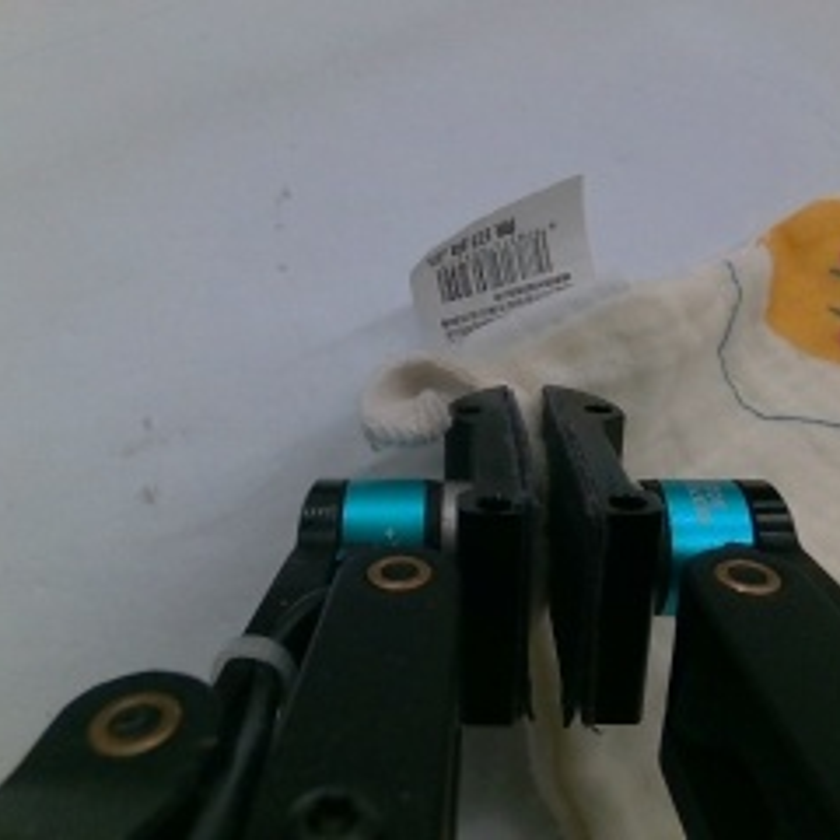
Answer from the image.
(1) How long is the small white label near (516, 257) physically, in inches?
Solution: 1.1in
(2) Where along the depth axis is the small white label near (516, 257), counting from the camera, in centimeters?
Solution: 11.2cm
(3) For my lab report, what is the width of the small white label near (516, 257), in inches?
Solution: 0.5in
